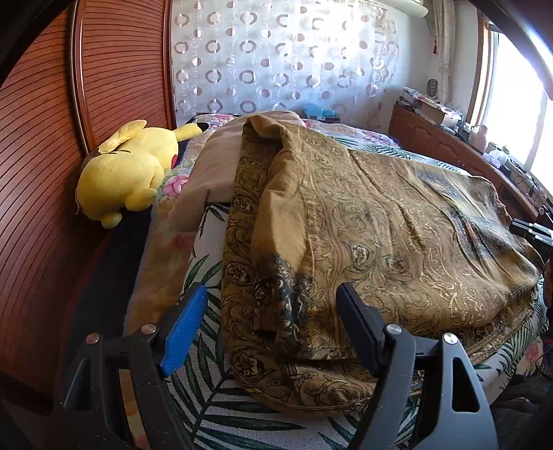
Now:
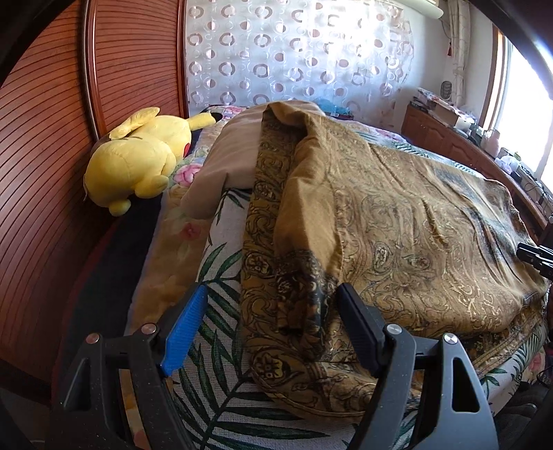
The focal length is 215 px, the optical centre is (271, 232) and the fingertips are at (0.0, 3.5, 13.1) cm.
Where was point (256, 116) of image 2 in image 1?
[238, 128]
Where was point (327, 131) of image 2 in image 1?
[303, 142]
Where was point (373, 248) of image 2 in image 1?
[347, 246]
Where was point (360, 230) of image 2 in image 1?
[332, 234]
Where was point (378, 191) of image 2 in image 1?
[351, 199]
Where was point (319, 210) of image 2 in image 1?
[289, 220]
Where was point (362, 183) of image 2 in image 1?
[335, 192]
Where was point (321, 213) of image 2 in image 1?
[291, 223]
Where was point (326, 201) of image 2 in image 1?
[296, 212]
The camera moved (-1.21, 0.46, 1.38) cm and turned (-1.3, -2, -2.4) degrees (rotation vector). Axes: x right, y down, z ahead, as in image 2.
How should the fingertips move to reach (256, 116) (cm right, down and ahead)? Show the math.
Match in image 1: (238, 128)
Lens distortion: too large to triangulate
Depth ≈ 28.3 cm
Right of the camera ≈ -2.1 cm
Down from the camera ≈ -17.2 cm
From the fingertips = (right, down, depth) - fingertips = (-2.1, -17.2, 28.3) - (0.0, 3.5, 13.1) = (-2.1, -20.7, 15.2) cm
Between the fingers? no
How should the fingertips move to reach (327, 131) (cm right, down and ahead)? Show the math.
Match in image 1: (303, 142)
Lens distortion: too large to triangulate
Depth ≈ 22.6 cm
Right of the camera ≈ 6.6 cm
Down from the camera ≈ -11.9 cm
From the fingertips = (right, down, depth) - fingertips = (6.6, -11.9, 22.6) - (0.0, 3.5, 13.1) = (6.6, -15.4, 9.5) cm
Between the fingers? no
